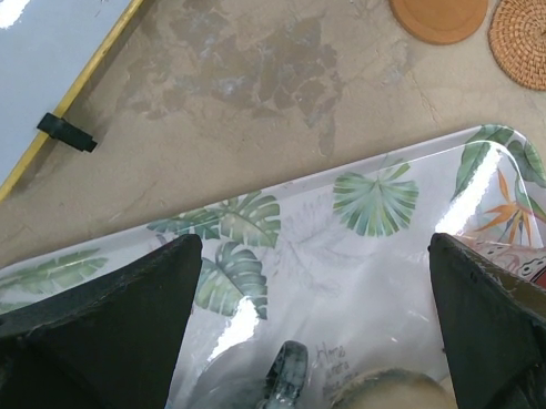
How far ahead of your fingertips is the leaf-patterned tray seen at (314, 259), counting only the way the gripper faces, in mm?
96 mm.
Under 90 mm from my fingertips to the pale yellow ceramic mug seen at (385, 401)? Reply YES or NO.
NO.
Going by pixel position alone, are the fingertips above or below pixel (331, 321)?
Above.
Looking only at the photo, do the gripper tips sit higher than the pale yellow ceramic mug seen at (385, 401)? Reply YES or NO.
YES.
